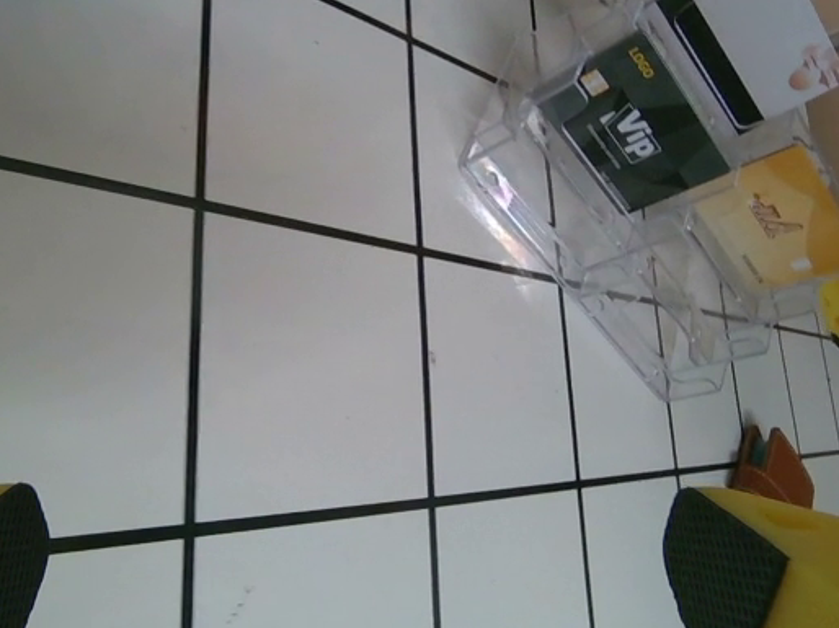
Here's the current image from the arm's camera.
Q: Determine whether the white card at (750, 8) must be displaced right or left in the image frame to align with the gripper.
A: left
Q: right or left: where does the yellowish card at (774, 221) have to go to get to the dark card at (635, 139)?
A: left
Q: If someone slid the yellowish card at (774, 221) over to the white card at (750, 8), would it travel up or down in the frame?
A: up
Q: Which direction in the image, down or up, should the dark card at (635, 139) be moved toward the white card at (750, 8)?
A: up
